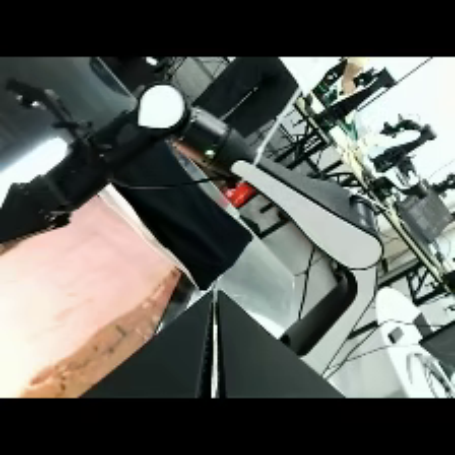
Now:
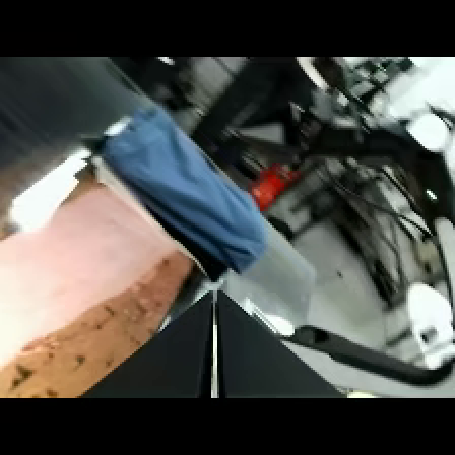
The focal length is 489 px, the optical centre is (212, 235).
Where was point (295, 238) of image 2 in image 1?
[264, 238]
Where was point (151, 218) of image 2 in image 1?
[143, 231]
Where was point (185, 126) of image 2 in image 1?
hidden
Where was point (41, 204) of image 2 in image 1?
hidden
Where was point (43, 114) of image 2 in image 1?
[32, 120]
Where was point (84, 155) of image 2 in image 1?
hidden
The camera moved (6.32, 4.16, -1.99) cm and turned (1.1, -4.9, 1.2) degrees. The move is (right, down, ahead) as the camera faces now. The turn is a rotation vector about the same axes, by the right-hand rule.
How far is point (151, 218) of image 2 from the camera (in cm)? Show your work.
In image 1: (143, 231)
Lens distortion: small
Without the rotation = (143, 231) rotated by (-1.1, 4.9, -1.2) degrees = (185, 241)
Shift in x = 185 - 151 = 34 px
Pixels from centre = 185 - 212 = -27 px
Depth = (focal length * move right - pixels from centre * move ahead) / shift = (489 * 6.32 - (-27) * (-1.99)) / 34 = (3090.48 - 53.73) / 34 = 3036.75 / 34 = 89.3 cm
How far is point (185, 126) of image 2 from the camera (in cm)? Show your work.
In image 1: hidden, so can't triangulate
Depth ~ 285.1 cm
